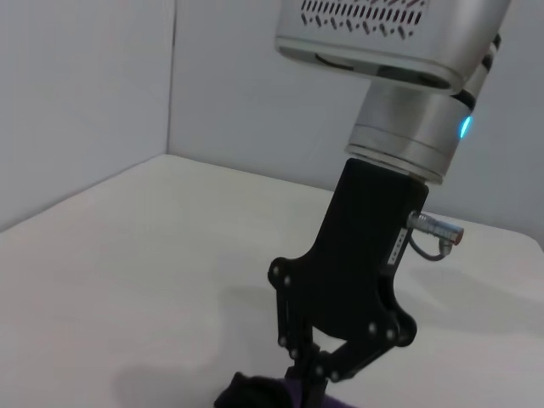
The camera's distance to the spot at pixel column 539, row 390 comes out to 431 millimetres.
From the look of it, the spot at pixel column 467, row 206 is 780 millimetres from the camera.
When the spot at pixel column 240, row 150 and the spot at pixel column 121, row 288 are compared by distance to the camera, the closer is the spot at pixel column 121, row 288.
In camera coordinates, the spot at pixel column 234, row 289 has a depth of 502 millimetres.
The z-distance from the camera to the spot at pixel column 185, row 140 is 851 millimetres.
